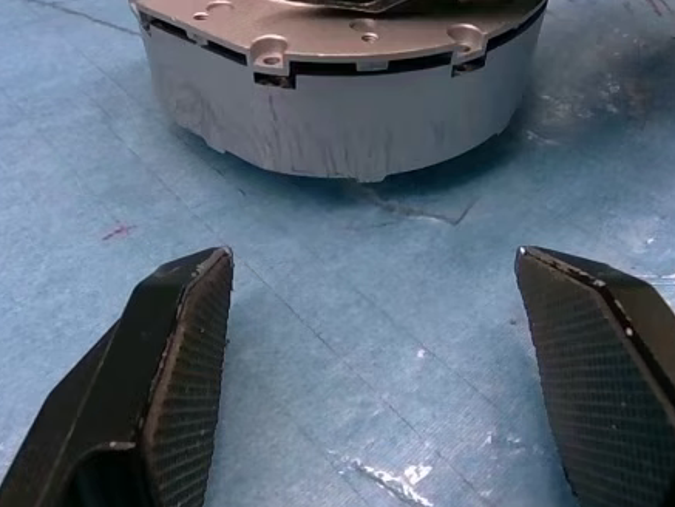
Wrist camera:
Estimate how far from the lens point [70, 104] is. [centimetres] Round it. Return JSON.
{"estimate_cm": 16}

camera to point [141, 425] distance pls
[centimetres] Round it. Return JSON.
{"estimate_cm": 6}

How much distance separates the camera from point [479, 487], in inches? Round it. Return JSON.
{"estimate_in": 4}

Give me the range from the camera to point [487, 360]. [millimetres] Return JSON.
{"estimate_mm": 109}

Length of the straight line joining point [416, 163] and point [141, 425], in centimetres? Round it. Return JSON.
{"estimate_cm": 8}

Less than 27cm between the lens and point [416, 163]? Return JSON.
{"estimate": true}

